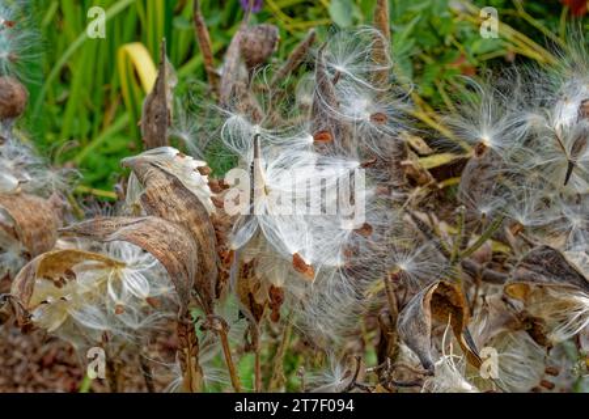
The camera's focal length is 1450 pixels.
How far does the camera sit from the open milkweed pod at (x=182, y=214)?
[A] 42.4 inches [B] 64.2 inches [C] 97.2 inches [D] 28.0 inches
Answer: [D]
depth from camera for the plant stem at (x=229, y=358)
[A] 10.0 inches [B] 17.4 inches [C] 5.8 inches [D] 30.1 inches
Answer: [D]
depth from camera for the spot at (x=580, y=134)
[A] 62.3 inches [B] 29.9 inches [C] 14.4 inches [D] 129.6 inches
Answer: [B]
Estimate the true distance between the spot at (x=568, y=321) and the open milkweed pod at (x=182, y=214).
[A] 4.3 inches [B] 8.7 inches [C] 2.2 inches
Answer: [B]
